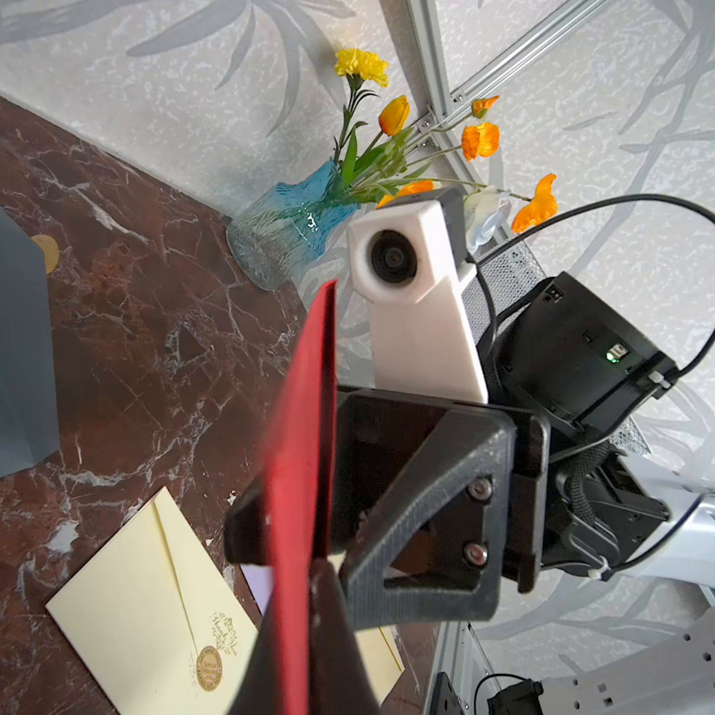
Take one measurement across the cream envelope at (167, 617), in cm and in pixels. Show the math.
True span ≈ 11.0 cm
Endpoints: (90, 670), (223, 580)
Span in pixels = √((223 - 90)² + (670 - 580)²) = 161 px
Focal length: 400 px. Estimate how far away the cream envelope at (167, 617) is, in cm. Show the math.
Depth = focal length · true span / span in pixels = 400 · 11.0 / 161 = 27.3 cm
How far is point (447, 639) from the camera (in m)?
0.637
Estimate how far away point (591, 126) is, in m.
0.676
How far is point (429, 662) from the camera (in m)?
0.556
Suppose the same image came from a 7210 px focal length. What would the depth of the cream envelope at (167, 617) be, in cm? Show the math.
Depth = focal length · true span / span in pixels = 7210 · 11.0 / 161 = 492.6 cm
